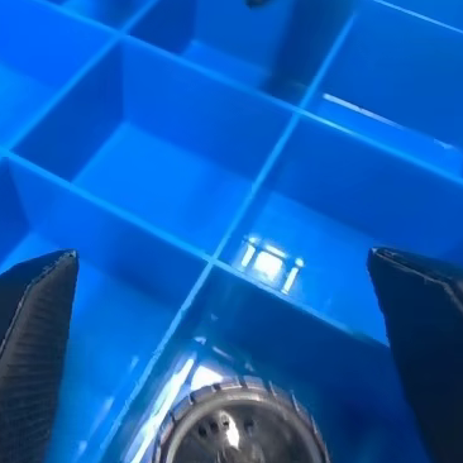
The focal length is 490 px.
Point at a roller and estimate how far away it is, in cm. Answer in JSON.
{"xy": [240, 459], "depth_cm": 10.0}
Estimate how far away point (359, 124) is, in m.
0.170
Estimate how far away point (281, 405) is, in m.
0.103
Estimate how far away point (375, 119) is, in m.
0.173
